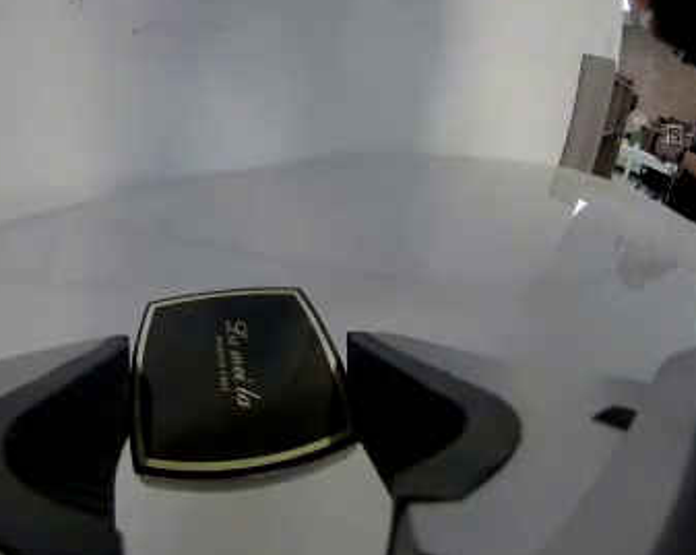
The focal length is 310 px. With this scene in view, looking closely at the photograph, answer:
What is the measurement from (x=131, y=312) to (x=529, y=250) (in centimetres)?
39.6

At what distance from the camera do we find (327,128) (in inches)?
16.72

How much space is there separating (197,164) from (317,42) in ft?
0.75

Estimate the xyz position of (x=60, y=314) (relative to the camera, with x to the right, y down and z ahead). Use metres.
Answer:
(-0.201, 0.042, 0.170)

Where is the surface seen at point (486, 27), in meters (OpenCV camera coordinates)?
(0.309, -0.452, 0.494)

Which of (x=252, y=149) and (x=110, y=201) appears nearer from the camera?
(x=110, y=201)

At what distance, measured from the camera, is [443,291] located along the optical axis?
0.922 feet

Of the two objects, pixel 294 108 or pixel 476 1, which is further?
pixel 476 1

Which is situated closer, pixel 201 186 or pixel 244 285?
pixel 244 285

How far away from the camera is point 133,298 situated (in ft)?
0.66

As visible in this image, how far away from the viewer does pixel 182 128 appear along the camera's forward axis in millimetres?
294

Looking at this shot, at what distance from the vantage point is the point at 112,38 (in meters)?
0.18

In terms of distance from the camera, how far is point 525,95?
68.9 cm

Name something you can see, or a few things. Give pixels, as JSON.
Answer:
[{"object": "small black case", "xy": [238, 380]}]

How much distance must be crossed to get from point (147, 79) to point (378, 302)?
12.58 inches

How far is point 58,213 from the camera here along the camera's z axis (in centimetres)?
24.9

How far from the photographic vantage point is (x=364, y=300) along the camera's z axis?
256mm

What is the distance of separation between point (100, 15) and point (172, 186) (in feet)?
0.71
